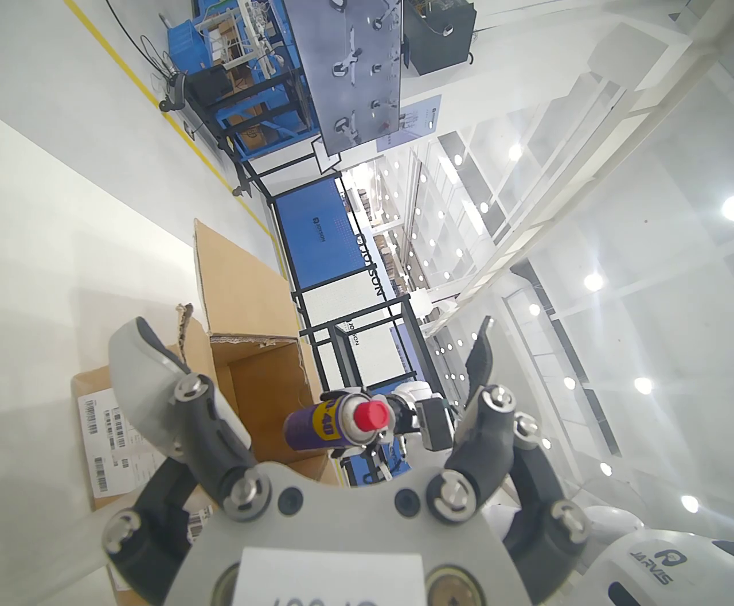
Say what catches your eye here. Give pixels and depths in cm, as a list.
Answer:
- can (320, 425): 34.2 cm
- box (241, 286): 34.0 cm

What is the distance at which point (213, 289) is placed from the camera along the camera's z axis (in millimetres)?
278

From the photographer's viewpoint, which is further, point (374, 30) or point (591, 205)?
point (591, 205)

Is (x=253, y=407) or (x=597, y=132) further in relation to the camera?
(x=597, y=132)

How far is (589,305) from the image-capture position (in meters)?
4.315

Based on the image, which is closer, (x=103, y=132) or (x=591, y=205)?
(x=103, y=132)

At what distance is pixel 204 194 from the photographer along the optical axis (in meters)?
2.132

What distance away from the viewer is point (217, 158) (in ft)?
8.594

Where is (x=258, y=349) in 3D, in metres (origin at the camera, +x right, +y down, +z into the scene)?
(-0.171, 0.077, 0.508)

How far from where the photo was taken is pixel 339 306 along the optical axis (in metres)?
3.446

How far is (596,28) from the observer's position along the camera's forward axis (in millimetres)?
2940

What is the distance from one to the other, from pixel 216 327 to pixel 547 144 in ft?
18.599

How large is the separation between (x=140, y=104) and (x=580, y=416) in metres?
7.057

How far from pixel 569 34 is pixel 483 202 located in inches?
92.37

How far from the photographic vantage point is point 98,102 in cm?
126.2

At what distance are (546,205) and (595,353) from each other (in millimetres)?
2567

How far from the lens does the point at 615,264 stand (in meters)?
4.085

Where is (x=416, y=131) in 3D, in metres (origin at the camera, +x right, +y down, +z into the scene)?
(0.879, -2.370, 3.623)
